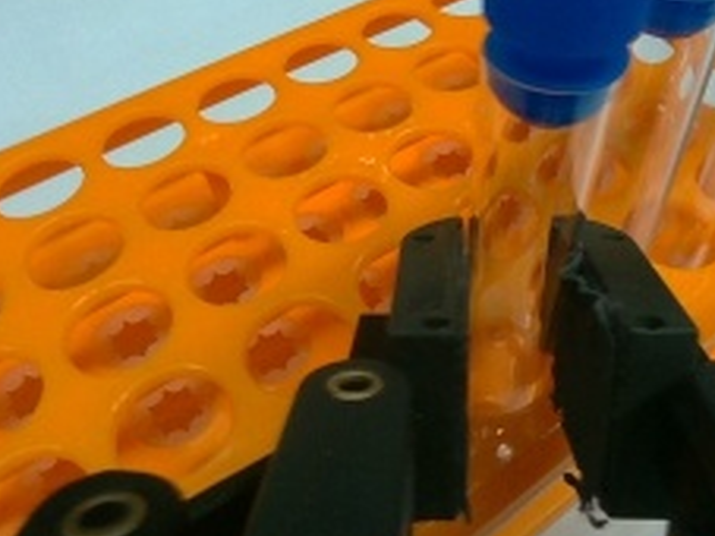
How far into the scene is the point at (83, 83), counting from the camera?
25.6 cm
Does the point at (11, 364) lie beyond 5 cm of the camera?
Yes
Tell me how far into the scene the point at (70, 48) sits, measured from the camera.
27.2 cm
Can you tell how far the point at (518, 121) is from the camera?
6.2 cm
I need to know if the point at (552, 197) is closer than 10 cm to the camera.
Yes
